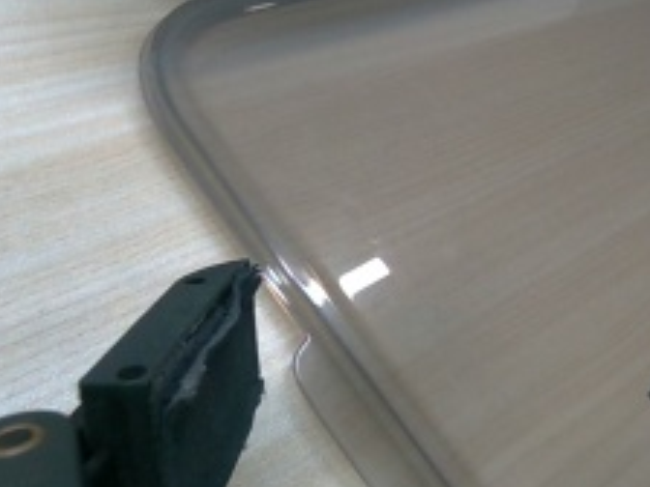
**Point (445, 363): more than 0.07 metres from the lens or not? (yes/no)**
Yes.

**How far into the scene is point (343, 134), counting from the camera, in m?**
0.177 metres.

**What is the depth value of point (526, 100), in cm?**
20.7 centimetres.

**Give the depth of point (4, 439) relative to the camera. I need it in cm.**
6.9 centimetres.

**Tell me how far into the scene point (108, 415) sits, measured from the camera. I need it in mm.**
68 millimetres.

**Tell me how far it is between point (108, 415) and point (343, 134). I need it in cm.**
12.3 centimetres.

